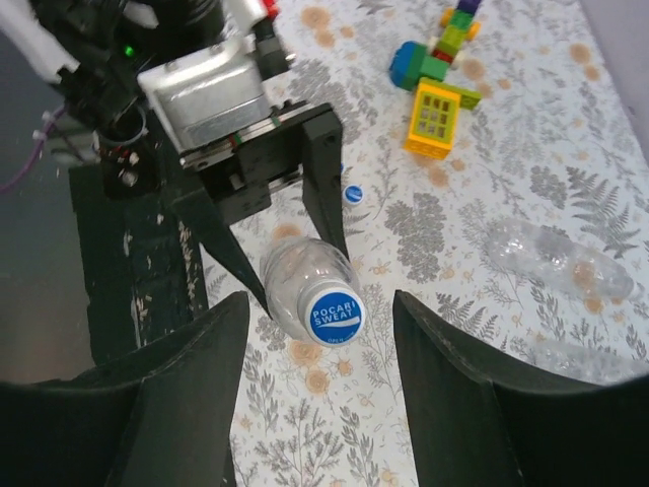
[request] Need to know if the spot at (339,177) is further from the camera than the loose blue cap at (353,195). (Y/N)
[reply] N
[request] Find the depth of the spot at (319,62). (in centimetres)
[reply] I'd say 60.7 centimetres.
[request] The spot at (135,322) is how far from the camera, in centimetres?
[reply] I'd say 48.8 centimetres.
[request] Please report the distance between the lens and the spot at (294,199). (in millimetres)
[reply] 548 millimetres.
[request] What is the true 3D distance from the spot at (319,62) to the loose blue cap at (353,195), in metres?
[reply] Around 0.226 metres.
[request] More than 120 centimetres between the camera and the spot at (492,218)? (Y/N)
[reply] N
